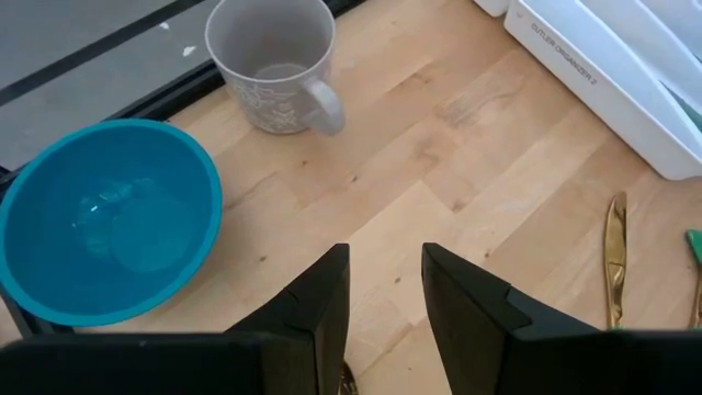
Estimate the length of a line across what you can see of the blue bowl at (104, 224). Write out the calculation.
True size ≈ 14.9 cm
Edge pixels: (111, 121), (111, 324)
Apparent size = 324 − 121 = 203 px
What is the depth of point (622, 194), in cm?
34.7
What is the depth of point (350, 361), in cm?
28.6
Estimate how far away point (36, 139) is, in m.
1.284
